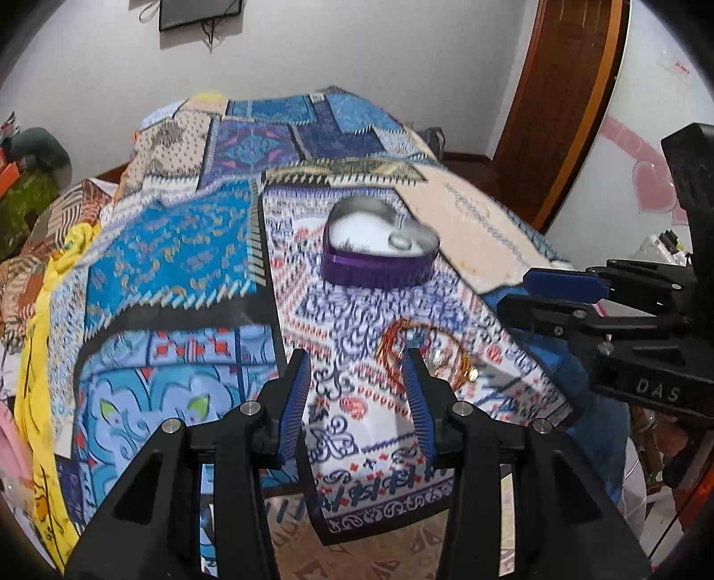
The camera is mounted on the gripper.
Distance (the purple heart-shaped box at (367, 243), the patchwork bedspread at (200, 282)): 145 mm.
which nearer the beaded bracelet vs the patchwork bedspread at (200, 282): The beaded bracelet.
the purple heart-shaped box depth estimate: 223 mm.
